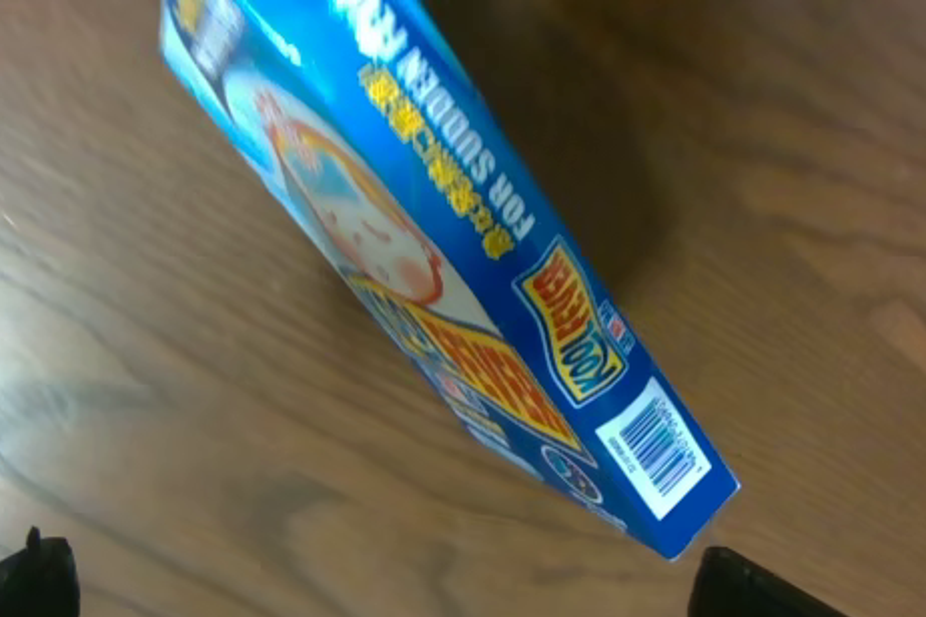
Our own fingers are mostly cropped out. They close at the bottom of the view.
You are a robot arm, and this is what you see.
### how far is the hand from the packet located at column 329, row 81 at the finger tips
8.2 cm

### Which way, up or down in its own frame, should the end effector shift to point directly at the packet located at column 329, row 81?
up

